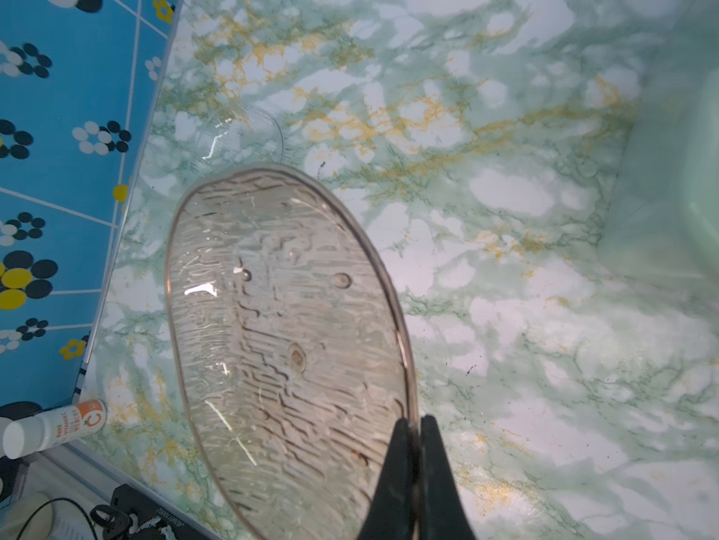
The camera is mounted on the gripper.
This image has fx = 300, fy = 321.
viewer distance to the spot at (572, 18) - 28.3 cm.
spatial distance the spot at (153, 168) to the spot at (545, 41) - 55.1 cm.
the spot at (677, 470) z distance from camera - 22.5 cm.
